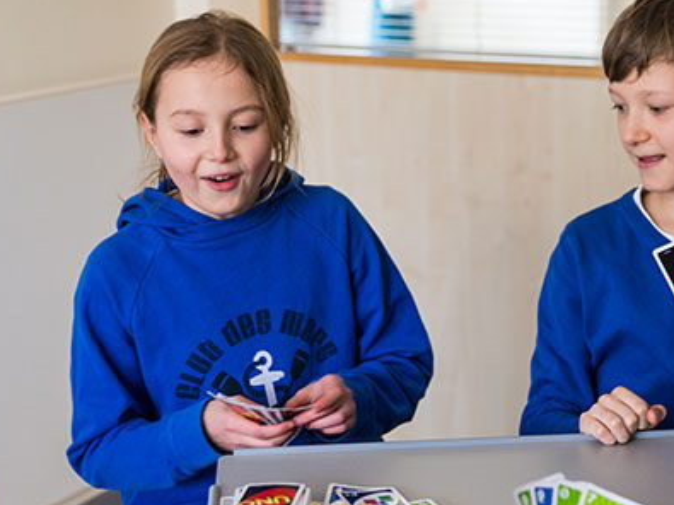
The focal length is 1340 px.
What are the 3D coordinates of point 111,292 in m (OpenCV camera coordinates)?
(-0.34, 0.06, 2.10)

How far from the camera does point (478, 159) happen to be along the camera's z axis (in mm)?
3517

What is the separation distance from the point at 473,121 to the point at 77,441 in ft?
5.69

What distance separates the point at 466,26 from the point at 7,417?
154 centimetres

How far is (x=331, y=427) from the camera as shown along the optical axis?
1969 millimetres

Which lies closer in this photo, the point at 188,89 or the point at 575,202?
the point at 188,89

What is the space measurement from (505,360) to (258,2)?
1.20 m

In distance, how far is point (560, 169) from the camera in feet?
11.2

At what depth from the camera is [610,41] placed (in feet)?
7.00

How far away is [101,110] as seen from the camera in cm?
361

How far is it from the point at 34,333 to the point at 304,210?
1474mm

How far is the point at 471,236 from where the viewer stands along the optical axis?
3592mm

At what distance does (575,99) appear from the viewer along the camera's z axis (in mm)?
3344

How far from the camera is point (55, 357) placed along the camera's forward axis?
11.6 ft

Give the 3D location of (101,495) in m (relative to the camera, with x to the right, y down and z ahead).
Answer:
(-0.65, 0.67, 3.77)

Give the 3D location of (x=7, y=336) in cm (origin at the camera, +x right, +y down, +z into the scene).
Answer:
(-81, 21, 340)

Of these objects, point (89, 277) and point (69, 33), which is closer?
point (89, 277)

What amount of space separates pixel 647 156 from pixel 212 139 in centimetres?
68

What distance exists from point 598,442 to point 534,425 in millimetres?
285

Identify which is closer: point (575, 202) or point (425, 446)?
point (425, 446)

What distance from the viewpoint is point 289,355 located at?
2136 mm
